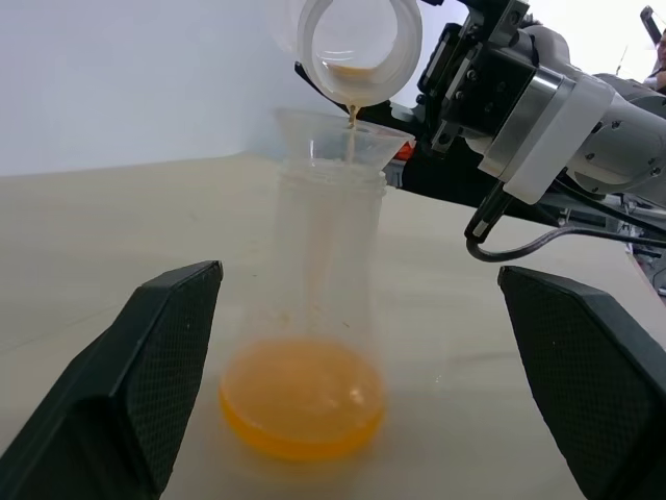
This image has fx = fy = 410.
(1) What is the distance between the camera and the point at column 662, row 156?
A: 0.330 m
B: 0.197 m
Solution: B
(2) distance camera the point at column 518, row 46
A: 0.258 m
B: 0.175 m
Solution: B
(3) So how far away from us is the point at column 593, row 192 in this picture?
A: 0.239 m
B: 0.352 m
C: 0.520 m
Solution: A
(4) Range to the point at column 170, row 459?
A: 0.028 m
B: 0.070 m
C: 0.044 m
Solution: B
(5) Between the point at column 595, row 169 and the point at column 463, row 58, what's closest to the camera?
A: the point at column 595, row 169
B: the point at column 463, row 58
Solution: B
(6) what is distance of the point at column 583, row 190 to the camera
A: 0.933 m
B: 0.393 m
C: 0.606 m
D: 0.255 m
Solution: D
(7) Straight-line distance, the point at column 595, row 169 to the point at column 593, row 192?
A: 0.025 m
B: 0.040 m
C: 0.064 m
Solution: B
